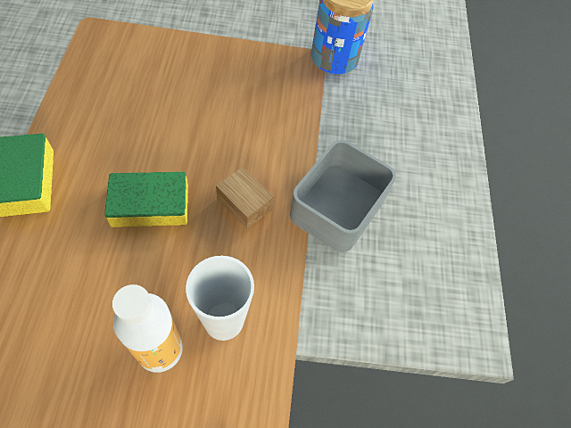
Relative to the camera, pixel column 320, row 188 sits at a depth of 664 millimeters.
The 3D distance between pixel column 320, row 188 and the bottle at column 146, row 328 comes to 321 millimeters.
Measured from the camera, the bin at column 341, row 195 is 661 millimeters away.
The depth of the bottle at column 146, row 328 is 425 millimeters.
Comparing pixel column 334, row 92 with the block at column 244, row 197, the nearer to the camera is the block at column 244, row 197.
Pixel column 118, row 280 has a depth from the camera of 582 millimeters.
